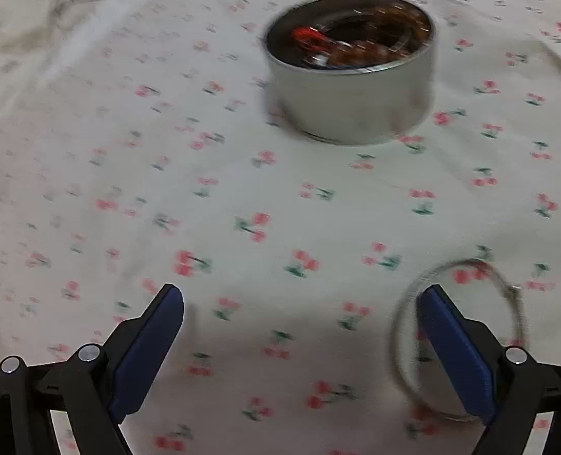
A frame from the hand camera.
**Question:** From the camera's point of view, is the spot at column 201, row 197 or the spot at column 407, row 406 farther away? Format: JSON
**Answer:** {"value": "spot at column 201, row 197"}

**Question:** camera to the round silver tin at column 349, row 73 distance pls
Use m. Format: JSON
**Answer:** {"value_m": 0.122}

**Question:** Work out how far the cherry-print sheet at column 146, row 175 is from the camera's viewpoint. Use m. Format: JSON
**Answer:** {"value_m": 0.183}

